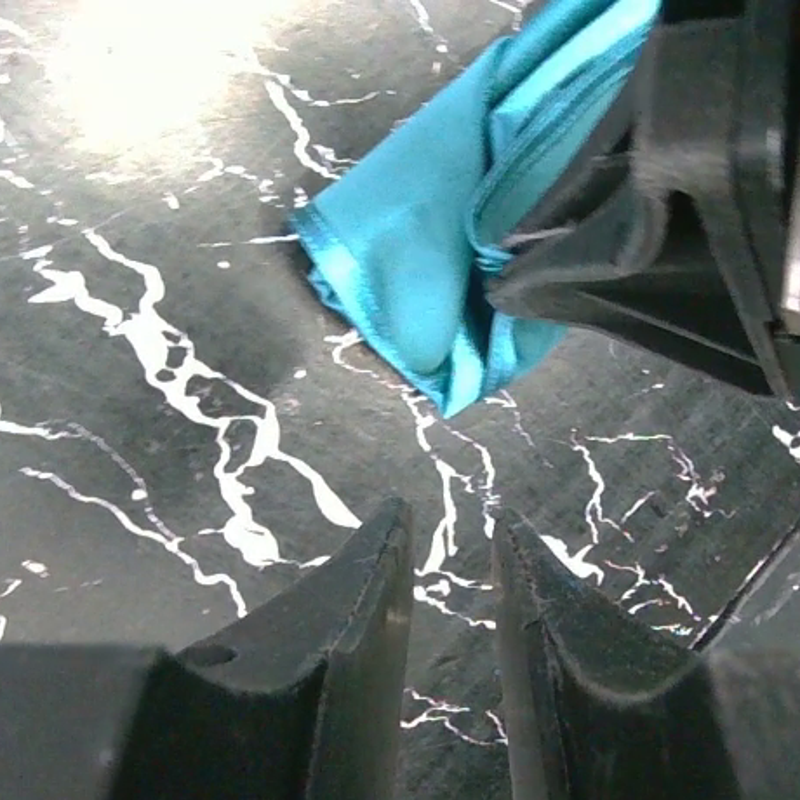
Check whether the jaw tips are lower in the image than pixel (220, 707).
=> no
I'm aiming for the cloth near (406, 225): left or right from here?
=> left
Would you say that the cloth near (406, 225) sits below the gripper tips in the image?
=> no
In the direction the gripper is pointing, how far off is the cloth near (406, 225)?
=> ~8.7 cm
